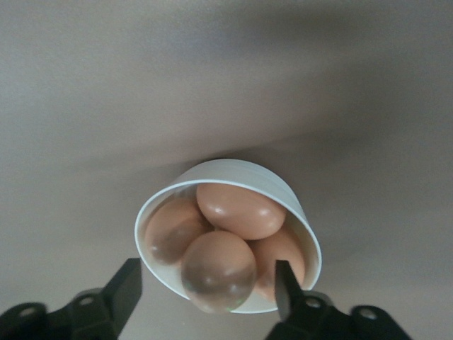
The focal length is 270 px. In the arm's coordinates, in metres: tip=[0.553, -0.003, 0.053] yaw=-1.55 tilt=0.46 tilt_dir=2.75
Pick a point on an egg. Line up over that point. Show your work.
Egg: at (218, 271)
Where the gripper would land: (210, 270)
Error right in the picture ≈ 0.008 m
Error up in the picture ≈ 0.016 m
Picture right, in the arm's axes = (cos(yaw), sin(yaw)) = (cos(-1.55), sin(-1.55)) = (0.021, -1.000)
Picture up, in the arm's axes = (-sin(yaw), cos(yaw)) = (1.000, 0.021)
Move = error right * picture right + error up * picture up = 0.008 * (0.021, -1.000) + 0.016 * (1.000, 0.021) = (0.016, -0.008) m
Goal = tip + move = (0.553, -0.003) + (0.016, -0.008) = (0.569, -0.011) m
Length of the move = sqrt(0.016^2 + (-0.008)^2) = 0.018 m
Lined up to begin with (within 0.02 m)? 0.018 < 0.02, so yes
